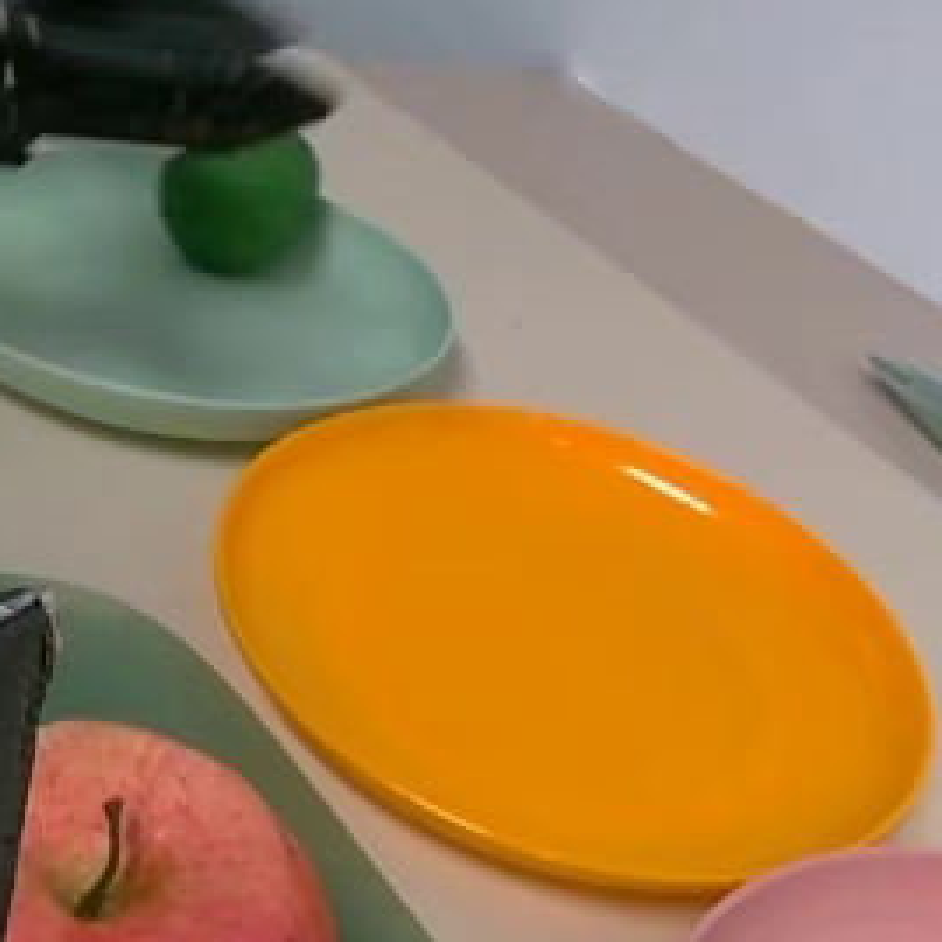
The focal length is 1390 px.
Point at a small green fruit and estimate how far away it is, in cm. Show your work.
Pixel: (239, 197)
Endpoints: (164, 222), (320, 198)
Apparent size = sqrt((320 - 164)^2 + (222 - 198)^2) = 158 px
Physical size ≈ 5.8 cm
Depth = focal length * physical size / apparent size = 1390 * 5.8 / 158 = 51.0 cm
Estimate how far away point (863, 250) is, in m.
0.75
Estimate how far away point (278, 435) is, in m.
0.43
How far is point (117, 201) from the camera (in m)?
0.54
